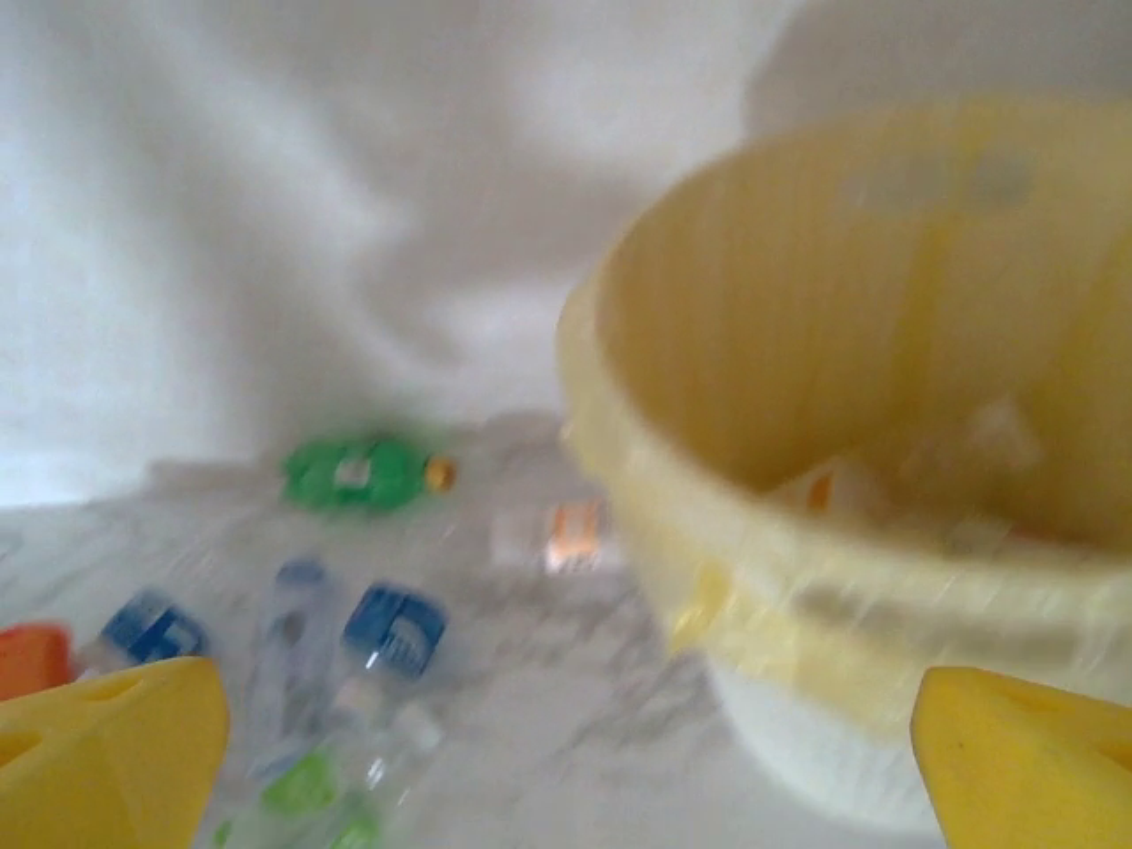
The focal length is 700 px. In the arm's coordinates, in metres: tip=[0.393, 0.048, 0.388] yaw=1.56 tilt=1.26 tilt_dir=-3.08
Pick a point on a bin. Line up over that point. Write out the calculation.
Bin: at (862, 275)
Spot straight below the gripper: below the picture
Offset right in the picture ≈ 0.130 m
Offset up in the picture ≈ 0.286 m
Picture right, in the arm's axes = (cos(yaw), sin(yaw)) = (cos(1.56), sin(1.56)) = (0.011, 1.000)
Picture up, in the arm's axes = (-sin(yaw), cos(yaw)) = (-1.000, 0.011)
Move = offset right × picture right + offset up × picture up = 0.130 × (0.011, 1.000) + 0.286 × (-1.000, 0.011) = (-0.285, 0.133) m
Goal = tip + move = (0.393, 0.048) + (-0.285, 0.133) = (0.108, 0.181) m
Length of the move = √((-0.285)² + 0.133²) = 0.315 m
Lined up already (within 0.02 m)? 0.315 ≥ 0.02, so no
